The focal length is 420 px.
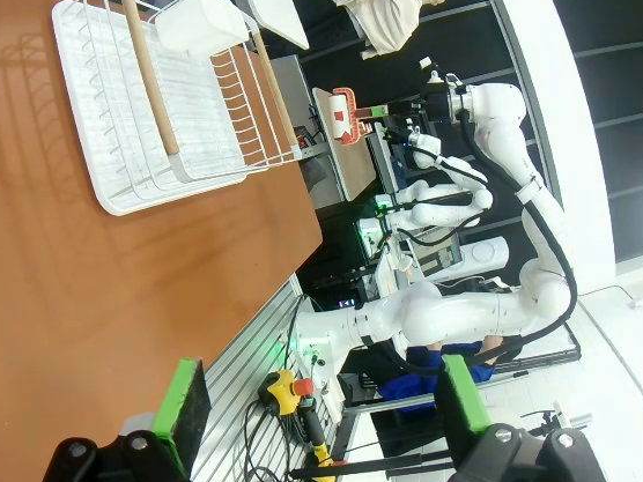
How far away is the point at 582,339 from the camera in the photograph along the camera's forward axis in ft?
8.425

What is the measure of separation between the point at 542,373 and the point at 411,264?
120.0cm

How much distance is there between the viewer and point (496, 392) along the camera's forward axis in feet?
8.130

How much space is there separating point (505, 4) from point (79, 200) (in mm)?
3384

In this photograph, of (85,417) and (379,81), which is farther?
(379,81)

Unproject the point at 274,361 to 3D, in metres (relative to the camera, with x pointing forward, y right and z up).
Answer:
(0.934, -0.108, -0.276)

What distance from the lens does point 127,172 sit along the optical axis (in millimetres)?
468

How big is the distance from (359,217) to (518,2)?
2.300 meters

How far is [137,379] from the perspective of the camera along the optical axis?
43.5 centimetres

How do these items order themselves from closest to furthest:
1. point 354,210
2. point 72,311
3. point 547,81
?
point 72,311
point 354,210
point 547,81

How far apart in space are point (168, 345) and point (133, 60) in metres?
0.429

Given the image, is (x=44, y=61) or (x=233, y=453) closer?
(x=44, y=61)

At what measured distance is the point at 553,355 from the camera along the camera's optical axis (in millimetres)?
2478

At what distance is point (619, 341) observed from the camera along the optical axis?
2.346m

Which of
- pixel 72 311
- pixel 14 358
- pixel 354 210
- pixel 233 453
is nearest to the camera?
pixel 14 358

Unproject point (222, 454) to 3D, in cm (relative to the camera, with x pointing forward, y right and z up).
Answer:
(63.5, -16.8, -36.3)

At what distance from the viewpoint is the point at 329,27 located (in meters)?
2.787

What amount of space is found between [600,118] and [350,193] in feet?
7.947

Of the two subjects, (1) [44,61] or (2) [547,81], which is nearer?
(1) [44,61]

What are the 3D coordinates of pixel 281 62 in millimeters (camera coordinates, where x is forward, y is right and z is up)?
(2001, -201, 907)

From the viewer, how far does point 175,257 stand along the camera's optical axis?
0.572m

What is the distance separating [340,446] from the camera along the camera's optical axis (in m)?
1.094

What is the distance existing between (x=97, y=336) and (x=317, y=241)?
832mm
